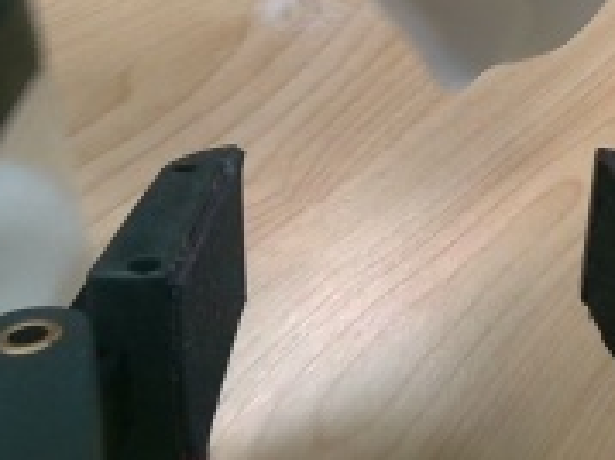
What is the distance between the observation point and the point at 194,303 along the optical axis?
7.8 cm

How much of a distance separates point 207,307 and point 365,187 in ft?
0.394

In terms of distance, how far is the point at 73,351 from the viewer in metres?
0.068

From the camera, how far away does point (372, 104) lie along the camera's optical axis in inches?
8.88

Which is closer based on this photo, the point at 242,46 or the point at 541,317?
the point at 541,317

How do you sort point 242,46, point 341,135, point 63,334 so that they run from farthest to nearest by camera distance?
1. point 242,46
2. point 341,135
3. point 63,334

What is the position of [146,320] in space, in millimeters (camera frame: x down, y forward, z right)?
(9, 73, -15)

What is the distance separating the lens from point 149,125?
0.217 meters

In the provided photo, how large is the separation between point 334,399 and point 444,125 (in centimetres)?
9.8

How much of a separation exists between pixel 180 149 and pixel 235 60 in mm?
47

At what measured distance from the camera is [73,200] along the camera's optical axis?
0.637 feet

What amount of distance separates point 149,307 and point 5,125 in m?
0.048

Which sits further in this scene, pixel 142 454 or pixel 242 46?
pixel 242 46

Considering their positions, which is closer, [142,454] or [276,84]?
[142,454]

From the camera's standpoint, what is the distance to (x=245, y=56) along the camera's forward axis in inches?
9.57

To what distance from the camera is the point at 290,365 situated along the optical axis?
6.35 inches

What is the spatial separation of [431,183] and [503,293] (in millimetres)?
40

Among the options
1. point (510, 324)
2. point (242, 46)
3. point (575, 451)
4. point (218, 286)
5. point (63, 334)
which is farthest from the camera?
point (242, 46)

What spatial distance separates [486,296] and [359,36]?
0.116 meters

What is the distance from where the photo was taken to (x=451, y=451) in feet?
0.486

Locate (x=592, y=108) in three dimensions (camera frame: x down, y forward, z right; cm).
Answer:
(-3.8, 22.7, 9.0)

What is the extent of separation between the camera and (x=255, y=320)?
0.169 m

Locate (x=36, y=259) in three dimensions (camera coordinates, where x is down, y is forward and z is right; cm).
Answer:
(0.6, 17.6, -6.3)
